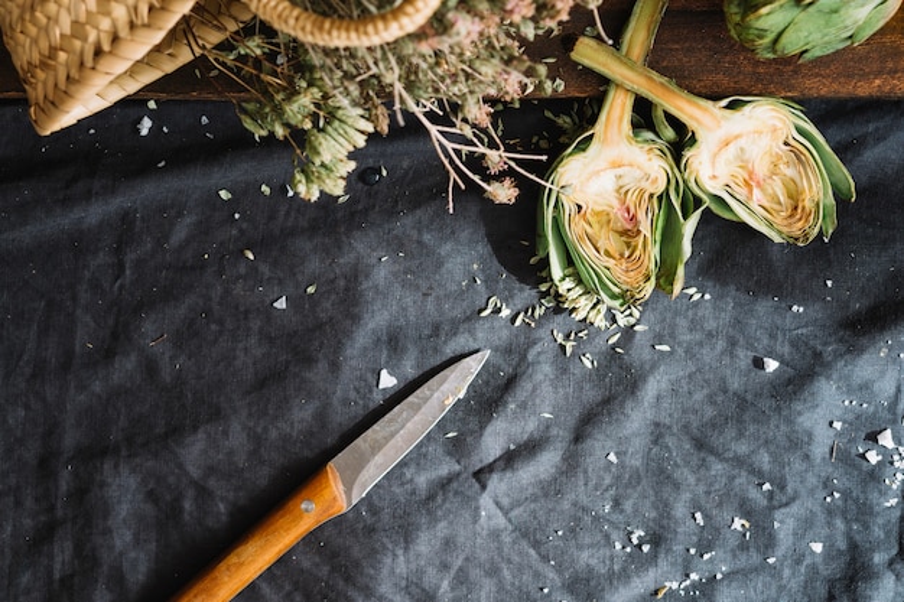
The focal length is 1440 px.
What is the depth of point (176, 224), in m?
0.673
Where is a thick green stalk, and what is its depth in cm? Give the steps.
Pixel: (647, 84)
Opposite edges: (575, 44), (718, 124)
Size in the image = √((718 - 575)² + (124 - 44)²) = 164 px
True size ≈ 7.1 cm
Depth = focal length × true size / size in the image = 1440 × 7.1 / 164 = 62.3 cm
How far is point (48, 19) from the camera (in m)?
0.545
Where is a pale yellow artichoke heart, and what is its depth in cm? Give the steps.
Pixel: (614, 211)
Opposite edges: (602, 149), (633, 296)
Size in the image = √((633 - 602)² + (296 - 149)²) = 150 px
True size ≈ 6.6 cm
Depth = focal length × true size / size in the image = 1440 × 6.6 / 150 = 63.4 cm
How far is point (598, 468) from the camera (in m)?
0.665
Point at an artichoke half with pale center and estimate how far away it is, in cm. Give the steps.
Pixel: (742, 153)
Opposite edges: (578, 41), (835, 217)
Size in the image = √((835 - 578)² + (217 - 41)²) = 311 px
True size ≈ 13.5 cm
Depth = focal length × true size / size in the image = 1440 × 13.5 / 311 = 62.5 cm
